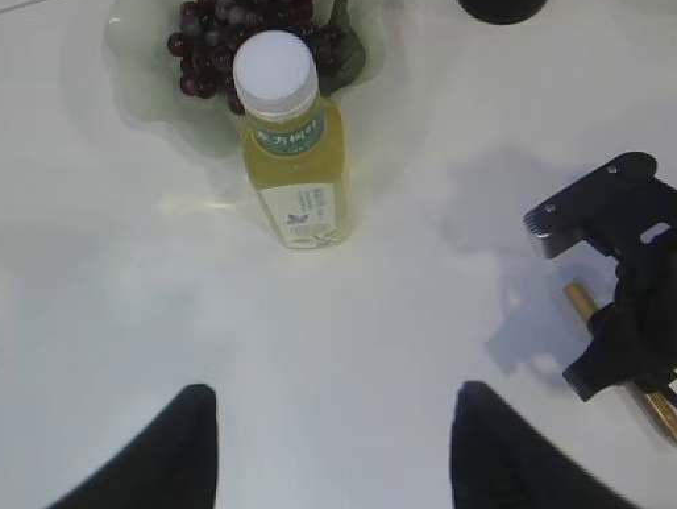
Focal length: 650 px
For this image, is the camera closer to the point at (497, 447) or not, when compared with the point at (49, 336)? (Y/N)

Y

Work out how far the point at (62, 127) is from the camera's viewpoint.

about 0.542 metres

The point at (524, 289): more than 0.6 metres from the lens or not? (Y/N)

N

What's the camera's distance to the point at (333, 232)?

about 0.463 metres

